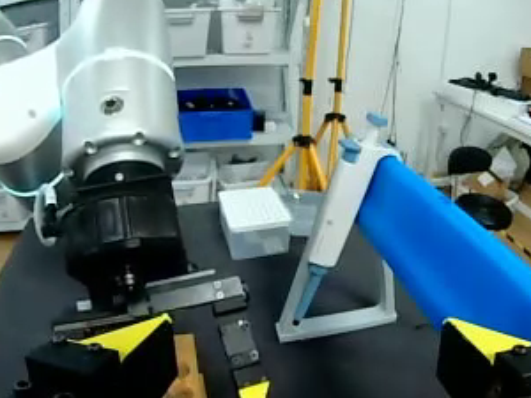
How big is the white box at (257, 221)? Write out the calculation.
Physical span ≈ 11.0 cm
Edges: (222, 227), (288, 217)
Span in pixels = √((288 − 222)² + (227 − 217)²) = 67 px
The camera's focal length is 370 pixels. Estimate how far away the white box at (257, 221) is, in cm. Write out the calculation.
Distance from the camera = focal length × physical span / span in pixels = 370 × 11.0 / 67 = 60.7 cm
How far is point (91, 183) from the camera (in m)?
0.219
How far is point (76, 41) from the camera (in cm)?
25.2
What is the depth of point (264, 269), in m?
0.584
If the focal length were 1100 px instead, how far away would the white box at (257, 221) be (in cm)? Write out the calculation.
Distance from the camera = focal length × physical span / span in pixels = 1100 × 11.0 / 67 = 180.6 cm
